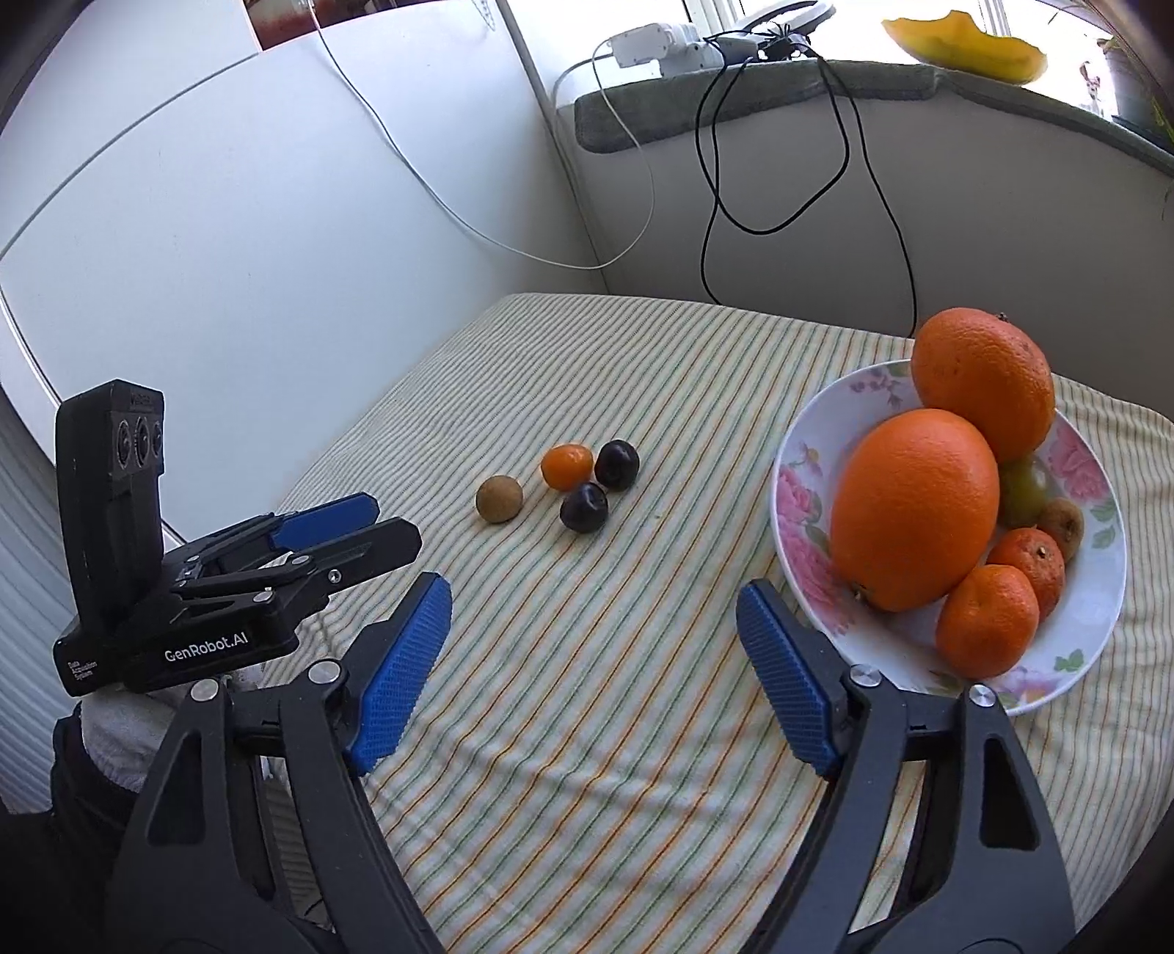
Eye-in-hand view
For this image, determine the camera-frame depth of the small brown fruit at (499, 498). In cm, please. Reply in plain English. The depth of the small brown fruit at (499, 498) is 24.2 cm.
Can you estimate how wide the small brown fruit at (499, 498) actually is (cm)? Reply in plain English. The small brown fruit at (499, 498) has a width of 2.6 cm.
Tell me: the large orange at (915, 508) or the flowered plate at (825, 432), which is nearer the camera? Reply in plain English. Of the large orange at (915, 508) and the flowered plate at (825, 432), the one in front from the camera's view is the large orange.
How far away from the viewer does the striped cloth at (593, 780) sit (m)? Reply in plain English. Looking through the camera, the striped cloth at (593, 780) is about 0.136 m away.
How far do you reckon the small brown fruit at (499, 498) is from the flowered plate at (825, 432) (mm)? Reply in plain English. The small brown fruit at (499, 498) and the flowered plate at (825, 432) are 170 mm apart.
